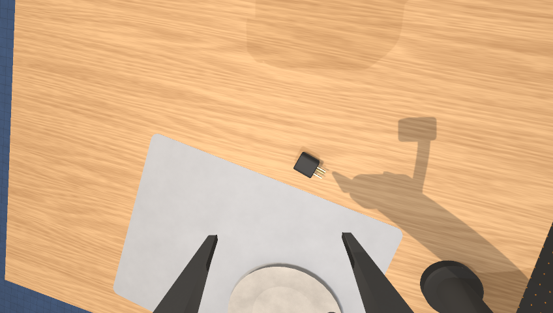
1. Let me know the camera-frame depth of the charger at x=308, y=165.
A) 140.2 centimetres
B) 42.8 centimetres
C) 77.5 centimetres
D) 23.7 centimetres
B) 42.8 centimetres
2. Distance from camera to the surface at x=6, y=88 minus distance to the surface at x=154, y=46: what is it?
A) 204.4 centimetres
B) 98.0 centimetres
B) 98.0 centimetres
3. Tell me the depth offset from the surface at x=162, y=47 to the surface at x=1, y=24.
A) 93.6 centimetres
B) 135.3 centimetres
A) 93.6 centimetres
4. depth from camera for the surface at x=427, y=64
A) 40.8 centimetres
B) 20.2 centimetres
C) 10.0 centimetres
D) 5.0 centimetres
A) 40.8 centimetres
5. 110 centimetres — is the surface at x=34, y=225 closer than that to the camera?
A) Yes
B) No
A) Yes
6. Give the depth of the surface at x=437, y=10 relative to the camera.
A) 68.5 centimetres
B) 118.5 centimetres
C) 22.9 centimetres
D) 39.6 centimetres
D) 39.6 centimetres
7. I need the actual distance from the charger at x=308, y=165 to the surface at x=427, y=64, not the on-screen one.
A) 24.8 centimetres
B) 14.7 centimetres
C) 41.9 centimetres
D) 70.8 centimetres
A) 24.8 centimetres
